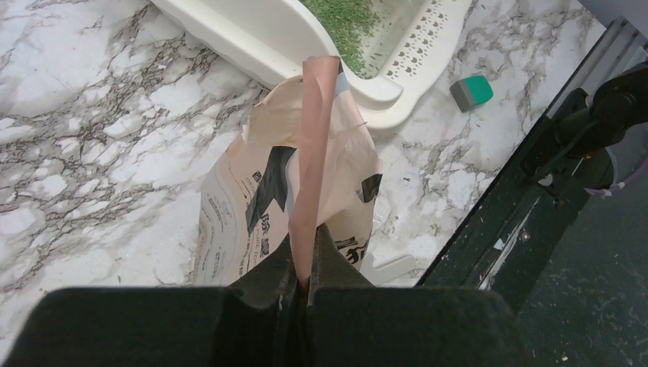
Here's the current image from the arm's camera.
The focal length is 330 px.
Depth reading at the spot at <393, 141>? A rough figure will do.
44 cm.
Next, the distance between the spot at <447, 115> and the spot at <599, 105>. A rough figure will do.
18 cm.
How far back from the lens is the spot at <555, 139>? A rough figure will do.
50 cm.
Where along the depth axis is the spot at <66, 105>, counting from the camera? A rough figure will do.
35 cm.
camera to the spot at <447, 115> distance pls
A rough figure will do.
47 cm.
